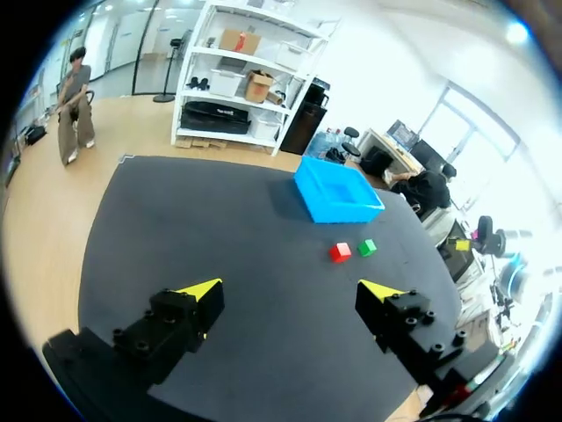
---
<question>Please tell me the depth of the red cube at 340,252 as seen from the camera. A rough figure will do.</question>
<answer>around 0.4 meters</answer>
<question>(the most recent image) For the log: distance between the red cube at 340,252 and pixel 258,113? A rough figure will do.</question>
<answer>around 1.9 meters</answer>
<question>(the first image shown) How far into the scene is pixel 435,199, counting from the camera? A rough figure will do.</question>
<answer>around 1.6 meters</answer>
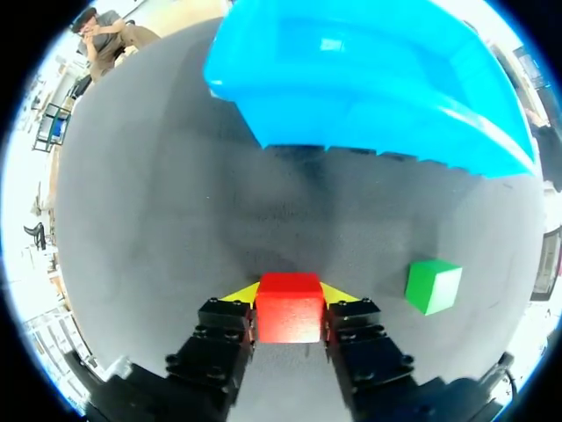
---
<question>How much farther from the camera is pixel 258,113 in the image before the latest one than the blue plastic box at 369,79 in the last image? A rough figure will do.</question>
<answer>1.7 meters</answer>
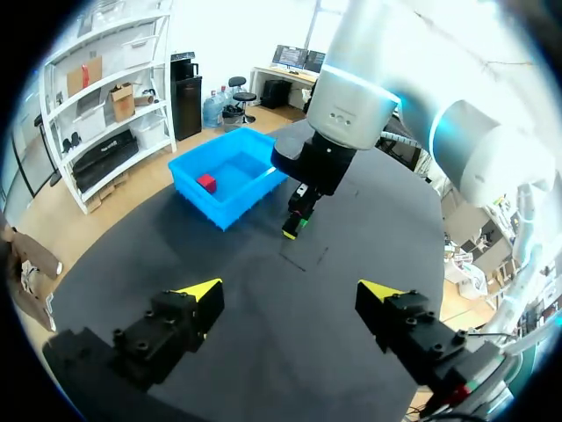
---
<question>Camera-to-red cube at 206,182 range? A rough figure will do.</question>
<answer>around 0.3 meters</answer>
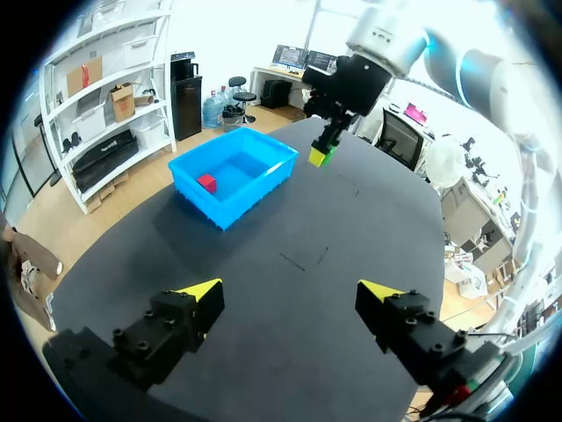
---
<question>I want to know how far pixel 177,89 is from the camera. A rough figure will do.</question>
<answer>around 1.2 meters</answer>
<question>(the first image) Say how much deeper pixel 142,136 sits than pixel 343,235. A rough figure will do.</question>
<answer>around 0.9 meters</answer>
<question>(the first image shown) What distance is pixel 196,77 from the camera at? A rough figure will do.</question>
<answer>around 1.2 meters</answer>
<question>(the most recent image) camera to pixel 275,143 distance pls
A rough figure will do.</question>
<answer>around 0.4 meters</answer>
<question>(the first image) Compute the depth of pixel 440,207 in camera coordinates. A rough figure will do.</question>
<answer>around 1.7 meters</answer>
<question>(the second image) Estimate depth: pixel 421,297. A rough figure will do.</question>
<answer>around 0.1 meters</answer>
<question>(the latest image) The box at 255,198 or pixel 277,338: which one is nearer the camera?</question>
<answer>pixel 277,338</answer>
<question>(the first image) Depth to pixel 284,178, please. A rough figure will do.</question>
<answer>around 0.5 meters</answer>
